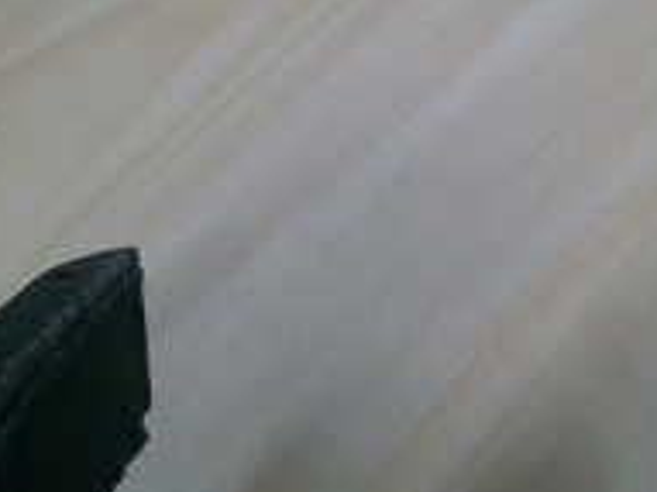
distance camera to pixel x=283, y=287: 14 cm
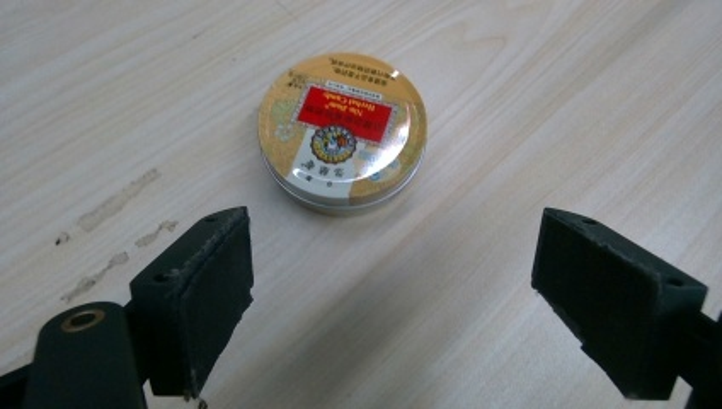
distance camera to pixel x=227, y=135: 17 cm
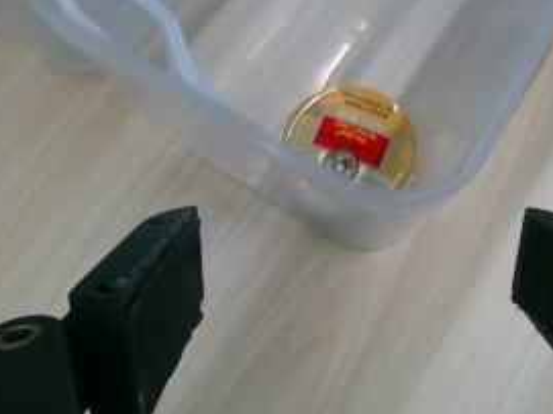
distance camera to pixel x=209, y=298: 23 cm
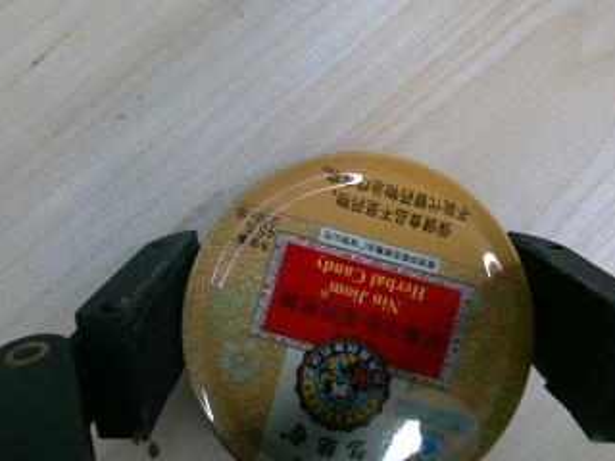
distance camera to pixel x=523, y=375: 7 cm
